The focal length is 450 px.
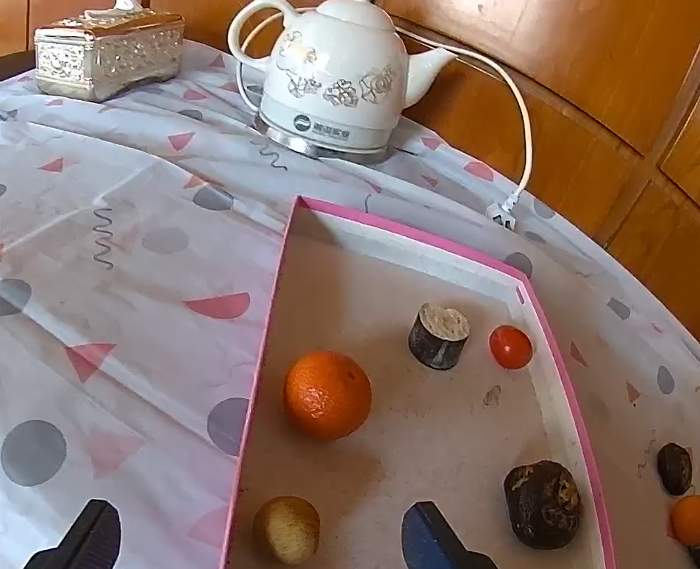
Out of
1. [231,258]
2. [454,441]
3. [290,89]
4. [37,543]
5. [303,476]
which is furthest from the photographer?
[290,89]

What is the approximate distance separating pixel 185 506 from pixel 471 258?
0.264 metres

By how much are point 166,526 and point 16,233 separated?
22.2 cm

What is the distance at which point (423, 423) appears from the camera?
0.747ft

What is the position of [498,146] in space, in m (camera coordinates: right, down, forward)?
(0.190, -0.179, 0.535)

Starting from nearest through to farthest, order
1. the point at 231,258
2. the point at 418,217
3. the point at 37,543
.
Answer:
the point at 37,543 < the point at 231,258 < the point at 418,217

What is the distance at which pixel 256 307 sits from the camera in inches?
10.02

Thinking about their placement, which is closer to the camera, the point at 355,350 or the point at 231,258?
the point at 355,350

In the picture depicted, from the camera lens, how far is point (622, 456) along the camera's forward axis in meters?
0.286

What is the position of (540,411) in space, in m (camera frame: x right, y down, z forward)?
(0.128, 0.075, 0.270)

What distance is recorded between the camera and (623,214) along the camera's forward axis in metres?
0.500

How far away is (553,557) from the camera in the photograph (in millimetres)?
189

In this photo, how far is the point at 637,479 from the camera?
10.85 inches

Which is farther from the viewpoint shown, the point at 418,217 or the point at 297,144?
the point at 297,144

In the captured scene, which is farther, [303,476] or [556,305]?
[556,305]

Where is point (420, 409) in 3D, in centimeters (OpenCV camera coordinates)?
(3.9, 6.5, 23.4)

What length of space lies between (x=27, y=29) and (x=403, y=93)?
2.861 ft

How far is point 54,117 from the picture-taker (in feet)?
1.262

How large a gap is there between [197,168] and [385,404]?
0.825 feet

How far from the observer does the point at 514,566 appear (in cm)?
18.0

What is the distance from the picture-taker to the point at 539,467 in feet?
0.670

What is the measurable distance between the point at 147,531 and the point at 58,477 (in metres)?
0.044

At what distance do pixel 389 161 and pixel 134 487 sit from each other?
440 mm
